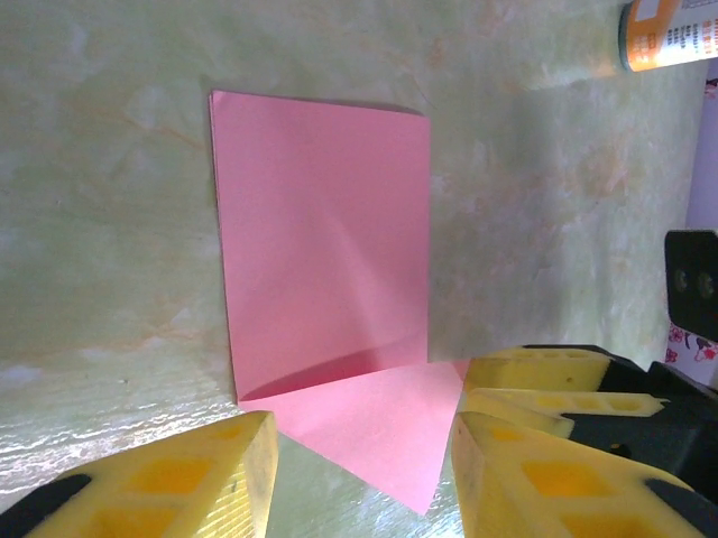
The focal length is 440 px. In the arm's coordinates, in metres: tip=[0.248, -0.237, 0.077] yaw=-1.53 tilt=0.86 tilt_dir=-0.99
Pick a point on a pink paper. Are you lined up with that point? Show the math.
Pink paper: at (325, 247)
Spot straight below the gripper: (222, 344)
Gap right in the image: about 0.041 m
Gap up in the image: about 0.029 m
Image right, in the arm's axes = (cos(yaw), sin(yaw)) = (cos(-1.53), sin(-1.53)) = (0.041, -0.999)
Image up, in the arm's axes = (-sin(yaw), cos(yaw)) = (0.999, 0.041)
Move = gap right * image right + gap up * image up = 0.041 * (0.041, -0.999) + 0.029 * (0.999, 0.041) = (0.031, -0.040) m
New position = tip + move = (0.248, -0.237) + (0.031, -0.040) = (0.279, -0.277) m
Length of the move = sqrt(0.031^2 + (-0.040)^2) = 0.051 m
Lined up (within 0.02 m)? 0.051 >= 0.02, so no
